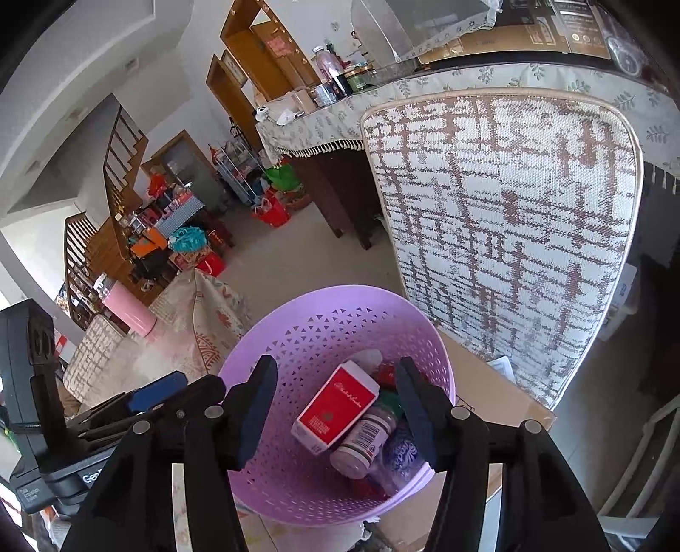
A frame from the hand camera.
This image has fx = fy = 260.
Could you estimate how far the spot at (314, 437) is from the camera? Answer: 0.226 m
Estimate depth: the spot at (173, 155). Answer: 3.610 m
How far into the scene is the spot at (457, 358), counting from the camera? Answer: 0.399 m
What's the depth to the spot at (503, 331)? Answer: 0.372 m
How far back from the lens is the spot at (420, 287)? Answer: 0.517 m
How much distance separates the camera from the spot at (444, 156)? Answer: 0.281 m
